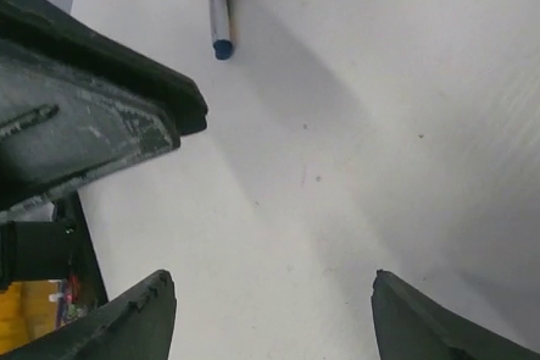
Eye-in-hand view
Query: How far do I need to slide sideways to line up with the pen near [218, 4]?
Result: 3.2 centimetres to the left
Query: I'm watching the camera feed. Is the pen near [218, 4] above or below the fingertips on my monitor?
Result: Above
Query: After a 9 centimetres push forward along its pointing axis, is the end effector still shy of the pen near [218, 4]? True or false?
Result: True
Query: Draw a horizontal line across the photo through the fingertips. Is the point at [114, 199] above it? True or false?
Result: True
